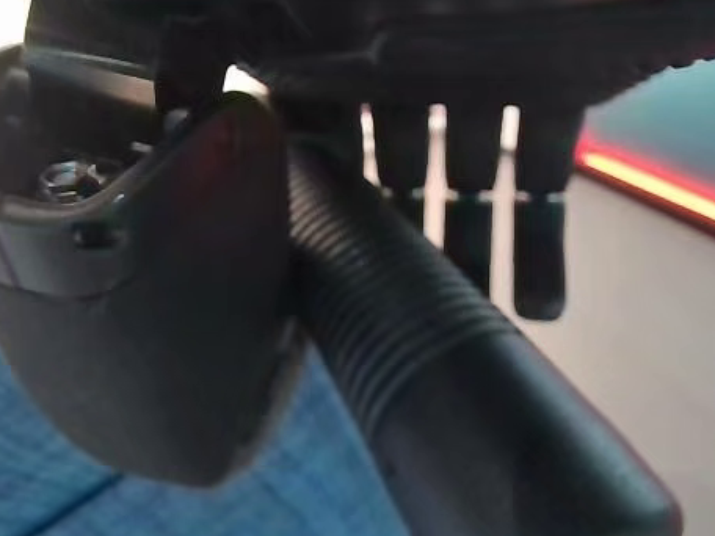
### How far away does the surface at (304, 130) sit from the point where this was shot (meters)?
Around 0.096 meters.

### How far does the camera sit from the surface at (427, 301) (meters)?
Around 0.067 meters.

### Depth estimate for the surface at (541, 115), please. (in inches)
Around 3.8 inches.

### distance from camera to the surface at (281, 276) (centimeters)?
Around 7.3 centimeters.

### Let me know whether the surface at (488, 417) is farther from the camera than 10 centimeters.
No.

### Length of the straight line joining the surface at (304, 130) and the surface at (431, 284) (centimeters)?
Around 4.5 centimeters.

